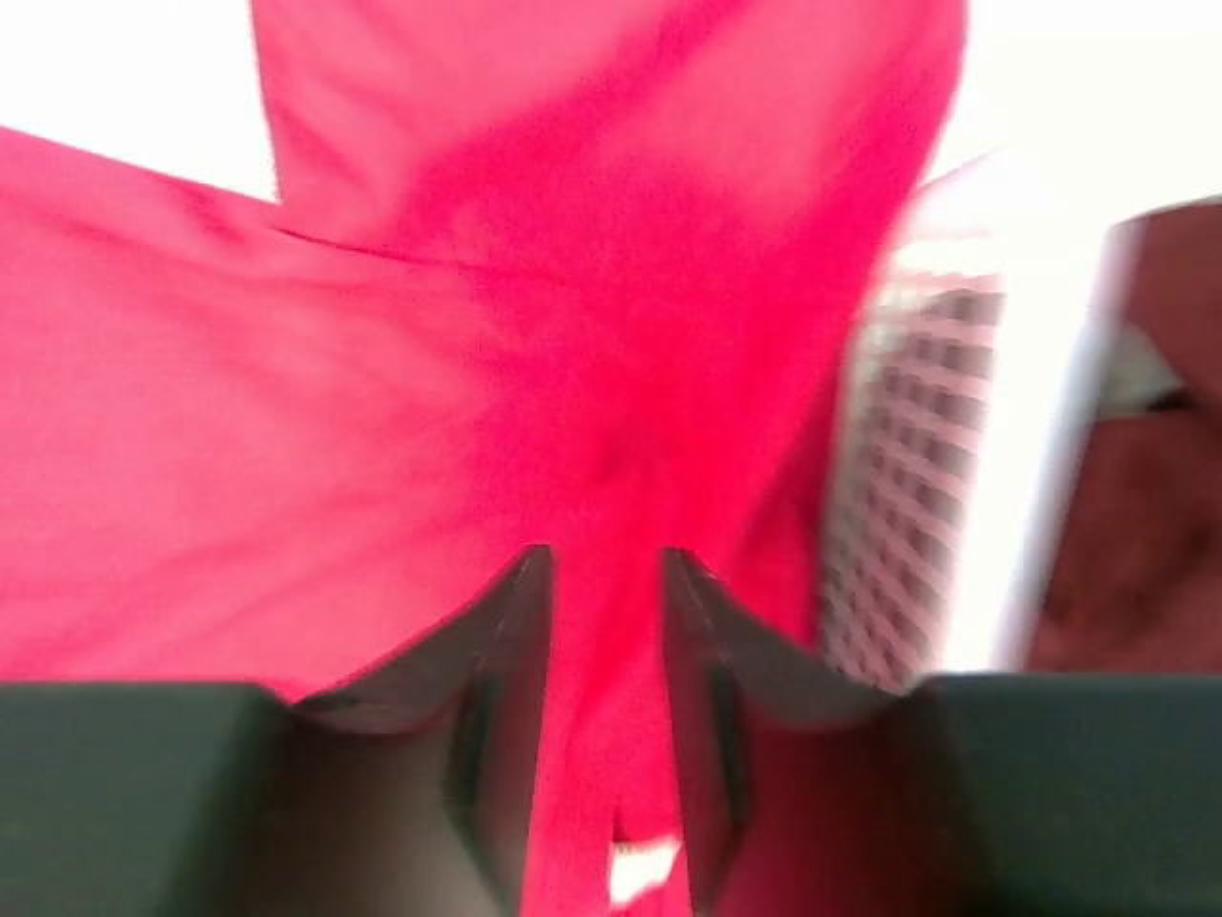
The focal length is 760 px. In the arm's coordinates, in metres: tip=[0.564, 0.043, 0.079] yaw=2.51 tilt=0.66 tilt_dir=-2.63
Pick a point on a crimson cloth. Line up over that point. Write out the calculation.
Crimson cloth: at (541, 300)
Spot straight below the gripper: (535, 473)
Error right in the picture ≈ 0.002 m
Error up in the picture ≈ 0.048 m
Picture right, in the arm's axes = (cos(yaw), sin(yaw)) = (cos(2.51), sin(2.51)) = (-0.807, 0.590)
Picture up, in the arm's axes = (-sin(yaw), cos(yaw)) = (-0.590, -0.807)
Move = error right × picture right + error up × picture up = 0.002 × (-0.807, 0.590) + 0.048 × (-0.590, -0.807) = (-0.030, -0.038) m
Target = tip + move = (0.564, 0.043) + (-0.030, -0.038) = (0.534, 0.005) m
Length of the move = √((-0.030)² + (-0.038)²) = 0.048 m
Lined up before the move (within 0.02 m)? 0.048 ≥ 0.02, so no
